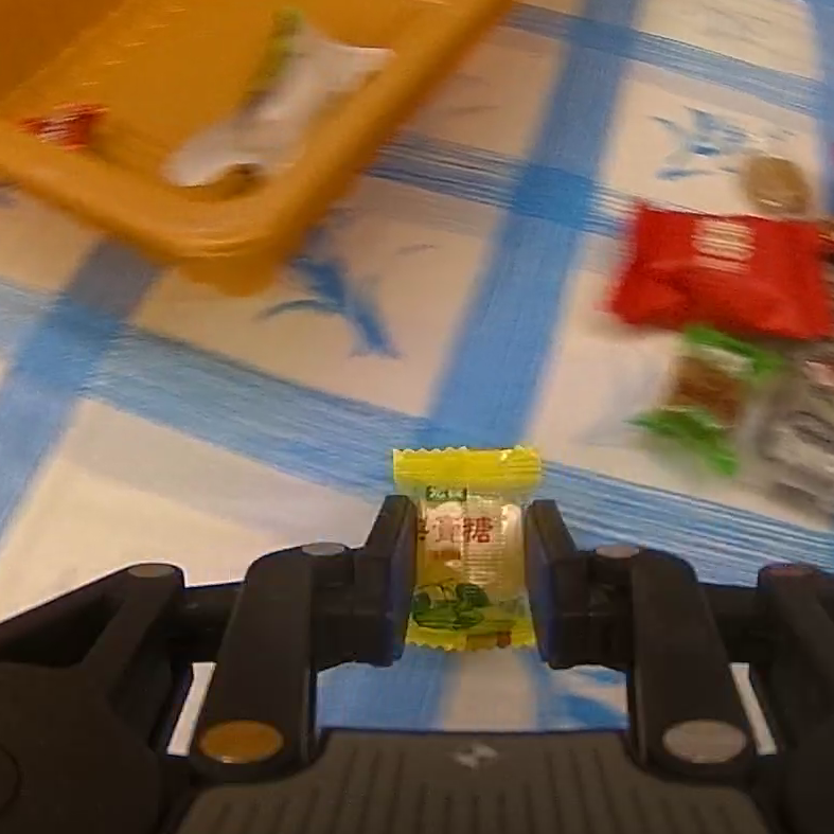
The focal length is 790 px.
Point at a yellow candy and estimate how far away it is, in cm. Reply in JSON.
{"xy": [468, 554], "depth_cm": 14.4}
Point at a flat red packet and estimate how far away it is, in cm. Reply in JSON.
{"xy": [724, 273], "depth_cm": 22.0}
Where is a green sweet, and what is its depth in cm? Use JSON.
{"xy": [701, 394], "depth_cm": 20.7}
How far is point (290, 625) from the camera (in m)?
0.081
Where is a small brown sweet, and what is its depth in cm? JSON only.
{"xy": [779, 181], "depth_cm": 27.3}
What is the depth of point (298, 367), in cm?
21.6
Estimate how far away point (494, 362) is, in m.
0.223
